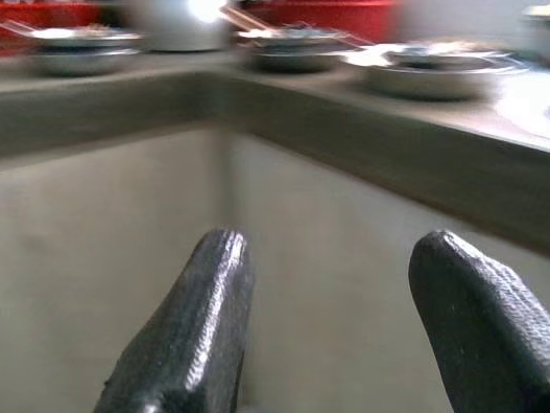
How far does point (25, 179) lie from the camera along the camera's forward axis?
550 mm

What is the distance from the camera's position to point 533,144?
1.045 ft

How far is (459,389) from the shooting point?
7.5 cm

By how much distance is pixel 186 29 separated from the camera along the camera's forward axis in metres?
0.832

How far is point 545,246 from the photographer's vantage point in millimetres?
341

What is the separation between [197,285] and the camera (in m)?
0.074

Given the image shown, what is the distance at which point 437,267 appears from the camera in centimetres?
8.8

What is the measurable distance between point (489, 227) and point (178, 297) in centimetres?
37.5

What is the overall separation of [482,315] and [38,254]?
24.97 inches

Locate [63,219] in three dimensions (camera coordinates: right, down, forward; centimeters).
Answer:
(-29.0, 1.7, 59.4)

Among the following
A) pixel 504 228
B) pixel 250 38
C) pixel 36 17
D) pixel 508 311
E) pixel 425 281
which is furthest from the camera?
pixel 36 17

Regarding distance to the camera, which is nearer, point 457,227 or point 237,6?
point 457,227

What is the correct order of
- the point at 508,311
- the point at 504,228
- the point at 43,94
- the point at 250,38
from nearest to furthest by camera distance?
the point at 508,311 → the point at 504,228 → the point at 43,94 → the point at 250,38

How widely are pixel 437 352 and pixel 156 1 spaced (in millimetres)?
883

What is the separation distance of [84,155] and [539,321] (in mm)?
604

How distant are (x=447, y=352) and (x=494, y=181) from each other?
31.7 centimetres

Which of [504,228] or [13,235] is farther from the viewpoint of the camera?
[13,235]

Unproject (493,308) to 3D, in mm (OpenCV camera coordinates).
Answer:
(35, 17, 67)

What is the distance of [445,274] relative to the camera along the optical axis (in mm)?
85

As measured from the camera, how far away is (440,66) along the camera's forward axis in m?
0.434

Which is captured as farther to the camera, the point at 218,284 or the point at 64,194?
the point at 64,194

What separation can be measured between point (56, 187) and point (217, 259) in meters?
0.568

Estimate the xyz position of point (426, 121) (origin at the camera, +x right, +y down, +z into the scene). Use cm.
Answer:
(14.0, -7.8, 38.7)
